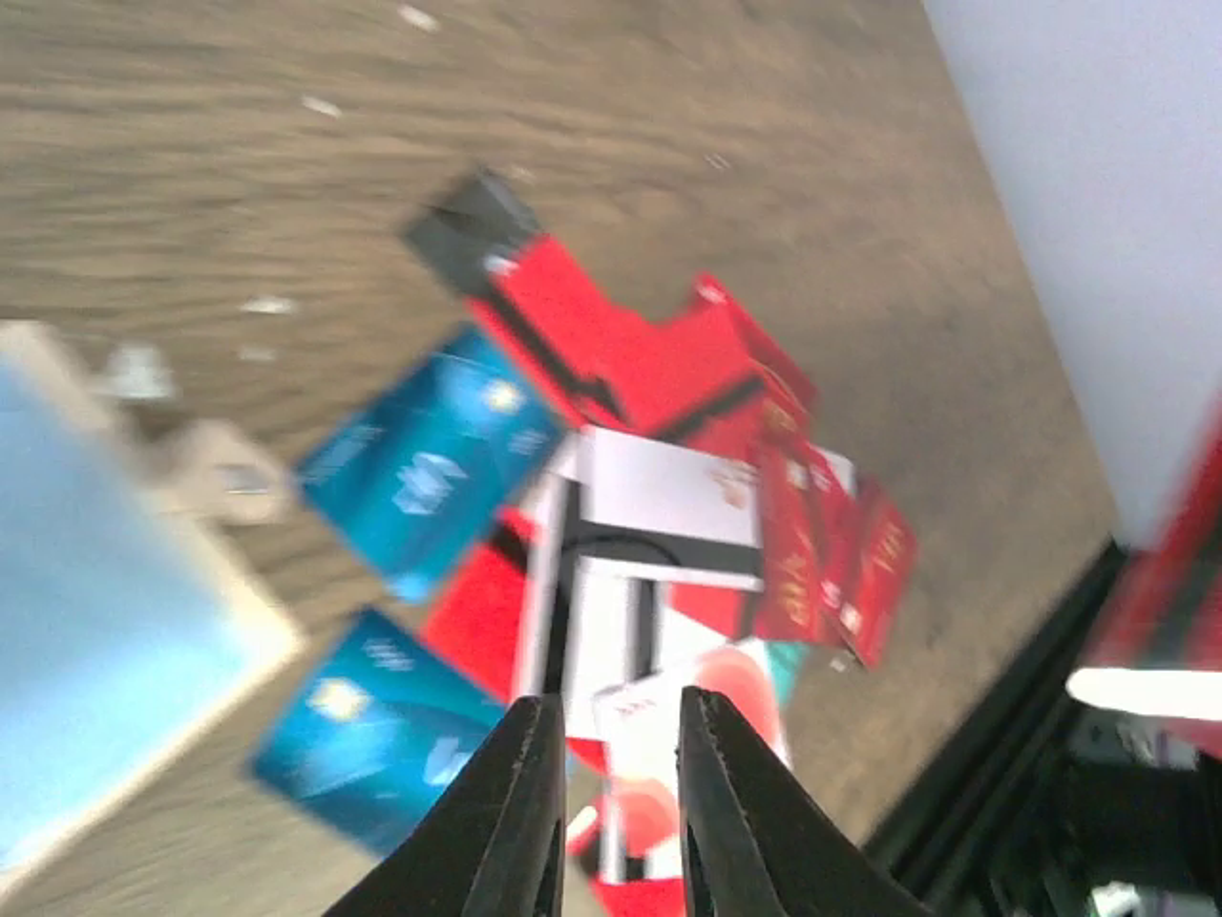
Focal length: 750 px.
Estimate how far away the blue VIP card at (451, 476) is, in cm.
23.8
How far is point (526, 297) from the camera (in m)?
0.28
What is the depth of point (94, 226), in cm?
19.4
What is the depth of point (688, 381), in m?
0.32
